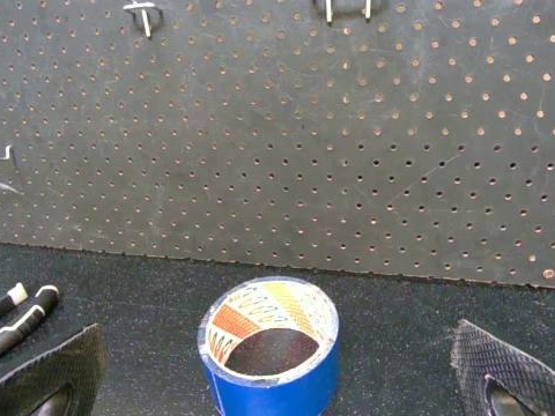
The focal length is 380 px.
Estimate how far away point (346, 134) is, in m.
0.306
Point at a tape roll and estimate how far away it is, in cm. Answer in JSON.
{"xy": [274, 302], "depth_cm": 28.0}
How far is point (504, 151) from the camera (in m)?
0.281
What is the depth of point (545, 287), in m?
0.310
